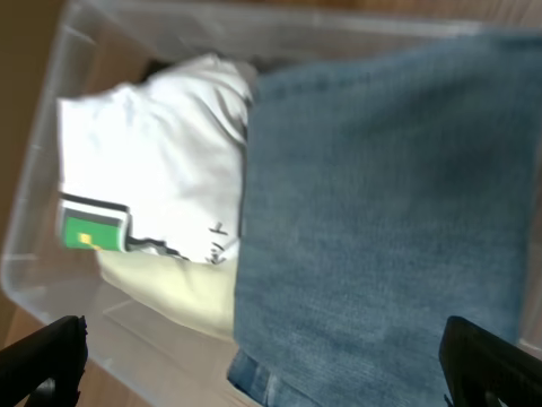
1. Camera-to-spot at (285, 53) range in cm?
27.1 cm
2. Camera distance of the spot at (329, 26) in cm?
21.1 cm
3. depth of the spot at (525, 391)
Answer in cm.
6.6 cm
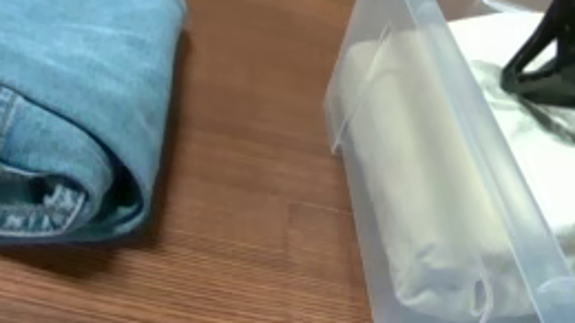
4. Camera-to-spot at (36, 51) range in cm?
33.2 cm
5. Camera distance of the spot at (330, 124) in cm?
45.4 cm
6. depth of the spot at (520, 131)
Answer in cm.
33.8 cm
